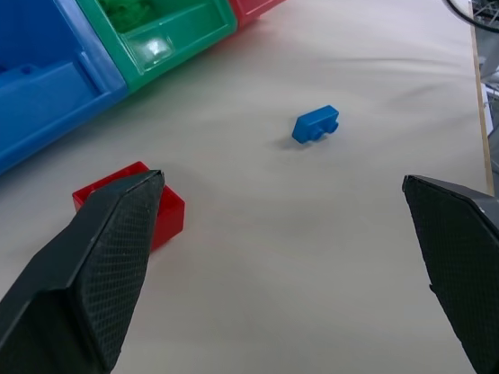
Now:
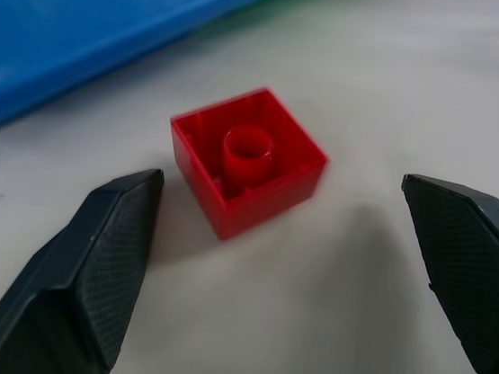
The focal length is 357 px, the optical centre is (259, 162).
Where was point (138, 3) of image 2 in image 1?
[35, 117]
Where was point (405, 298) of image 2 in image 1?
[250, 286]
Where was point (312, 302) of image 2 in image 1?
[191, 303]
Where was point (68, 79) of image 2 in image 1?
out of view
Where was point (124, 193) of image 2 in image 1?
on the gripper
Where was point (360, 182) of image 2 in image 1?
[217, 218]
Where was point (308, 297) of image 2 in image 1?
[188, 300]
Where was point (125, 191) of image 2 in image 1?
on the gripper
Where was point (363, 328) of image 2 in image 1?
[225, 310]
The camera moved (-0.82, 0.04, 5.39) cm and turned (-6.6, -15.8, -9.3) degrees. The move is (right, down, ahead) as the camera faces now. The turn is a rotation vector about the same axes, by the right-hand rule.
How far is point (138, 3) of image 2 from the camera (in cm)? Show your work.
Same point in image 1: (35, 117)
Lens distortion: small
Corrected for the turn = (35, 117) rotated by (6.6, 15.8, 9.3) degrees = (163, 57)
Shift in y = 57 - 3 = 54 px
Pixels from centre = 57 - 162 = -105 px
Depth = (focal length * move down - pixels from centre * move ahead) / shift = (357 * 0.04 - (-105) * 5.39) / 54 = (14.28 - (-565.95)) / 54 = 580.23 / 54 = 10.7 cm
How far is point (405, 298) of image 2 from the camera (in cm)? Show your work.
Same point in image 1: (250, 286)
Lens distortion: small
Corrected for the turn = (250, 286) rotated by (6.6, 15.8, 9.3) degrees = (332, 249)
Shift in x = 332 - 405 = -73 px
Pixels from centre = 332 - 259 = 73 px
Depth = (focal length * move right - pixels from centre * move ahead) / shift = (357 * (-0.82) - 73 * 5.39) / (-73) = (-292.74 - 393.47) / (-73) = -686.21 / (-73) = 9.4 cm
